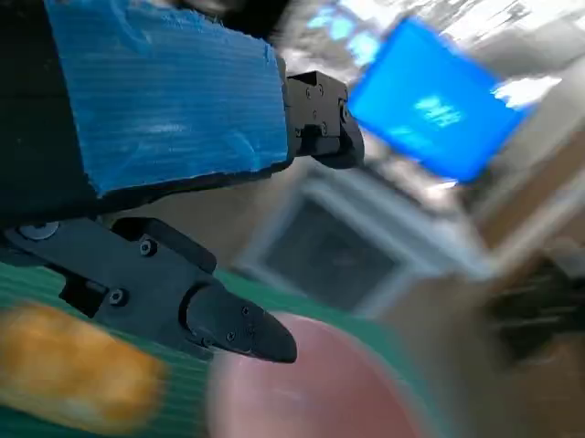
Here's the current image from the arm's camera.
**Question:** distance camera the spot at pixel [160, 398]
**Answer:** 0.294 meters

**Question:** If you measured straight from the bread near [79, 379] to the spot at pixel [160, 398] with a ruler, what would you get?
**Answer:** 0.082 meters

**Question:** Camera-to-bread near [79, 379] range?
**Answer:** 0.232 meters

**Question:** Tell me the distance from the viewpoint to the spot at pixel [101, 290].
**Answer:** 0.076 meters

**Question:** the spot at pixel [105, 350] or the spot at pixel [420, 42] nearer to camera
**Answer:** The spot at pixel [105, 350]

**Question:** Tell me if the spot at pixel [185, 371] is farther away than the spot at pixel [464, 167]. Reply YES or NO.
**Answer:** NO

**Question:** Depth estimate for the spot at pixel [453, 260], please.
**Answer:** 1.133 meters

